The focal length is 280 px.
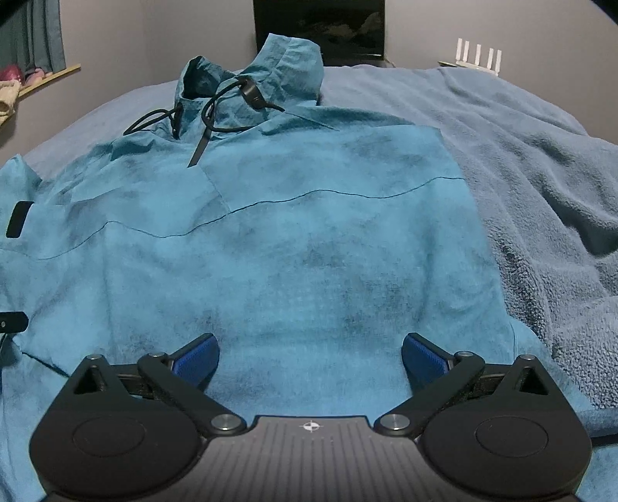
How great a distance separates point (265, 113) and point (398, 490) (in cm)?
45.1

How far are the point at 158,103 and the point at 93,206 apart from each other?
20.45 inches

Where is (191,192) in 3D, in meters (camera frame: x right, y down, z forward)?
(-0.132, -0.088, 0.294)

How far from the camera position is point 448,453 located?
44mm

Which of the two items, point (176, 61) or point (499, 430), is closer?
point (499, 430)

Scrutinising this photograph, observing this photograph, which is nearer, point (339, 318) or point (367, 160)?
point (339, 318)

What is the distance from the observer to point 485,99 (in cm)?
48.3

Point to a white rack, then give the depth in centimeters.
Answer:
(479, 55), 114.8 centimeters

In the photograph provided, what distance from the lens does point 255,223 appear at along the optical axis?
24.8 centimetres

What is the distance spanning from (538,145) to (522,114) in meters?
0.13

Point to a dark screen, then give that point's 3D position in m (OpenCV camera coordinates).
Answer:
[320, 27], at (0.055, -1.433, 1.242)

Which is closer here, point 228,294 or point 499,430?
point 499,430

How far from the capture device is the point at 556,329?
0.503ft

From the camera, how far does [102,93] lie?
1440 millimetres

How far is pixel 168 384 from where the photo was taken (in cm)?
7.2

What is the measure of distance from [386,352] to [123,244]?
256 millimetres

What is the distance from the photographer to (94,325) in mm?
182

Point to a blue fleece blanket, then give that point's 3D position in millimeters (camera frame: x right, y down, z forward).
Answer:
(541,201), at (256, -79, 238)

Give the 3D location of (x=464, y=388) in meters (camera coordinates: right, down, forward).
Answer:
(0.045, 0.034, 0.071)

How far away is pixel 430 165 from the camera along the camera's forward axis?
275 millimetres
